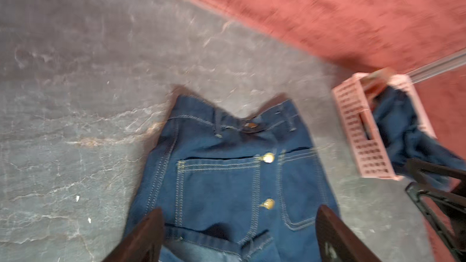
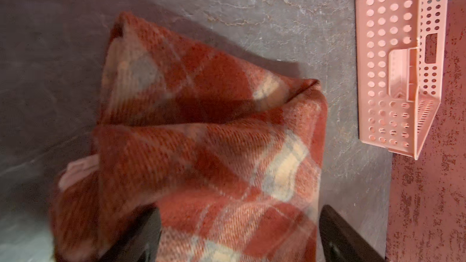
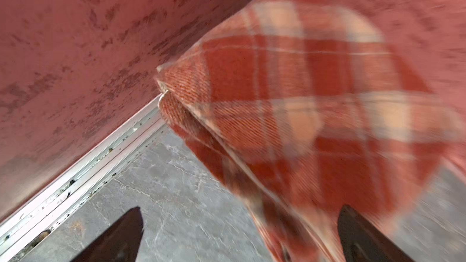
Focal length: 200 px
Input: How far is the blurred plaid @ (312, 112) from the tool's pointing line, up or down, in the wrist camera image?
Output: 0.7 cm up
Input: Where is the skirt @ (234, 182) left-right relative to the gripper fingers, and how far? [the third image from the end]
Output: 0.5 cm to the left
